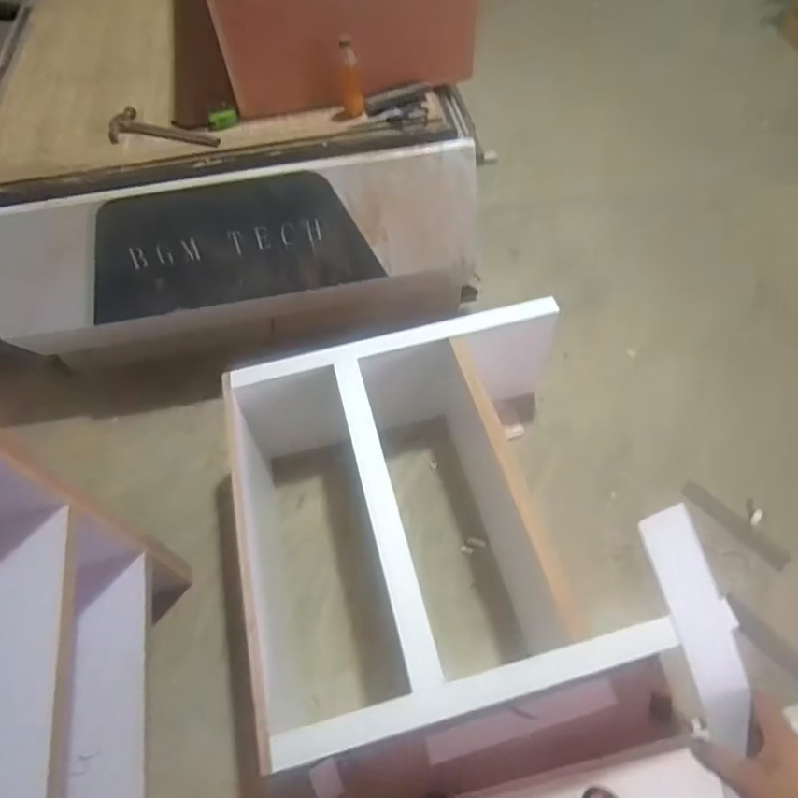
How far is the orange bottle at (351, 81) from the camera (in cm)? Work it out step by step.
Edges: (344, 34), (356, 118)
Real span ≈ 20.8 cm
Span in the image = √((356 − 344)² + (118 − 34)²) = 85 px
Focal length ≈ 530 px
Depth = focal length × real span / span in the image = 530 × 20.8 / 85 = 129.7 cm
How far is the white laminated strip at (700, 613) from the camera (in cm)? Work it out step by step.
Edges: (662, 510), (745, 750)
Real span ≈ 24.4 cm
Span in the image = √((745 − 662)² + (750 − 510)²) = 254 px
Depth = focal length × real span / span in the image = 530 × 24.4 / 254 = 50.9 cm
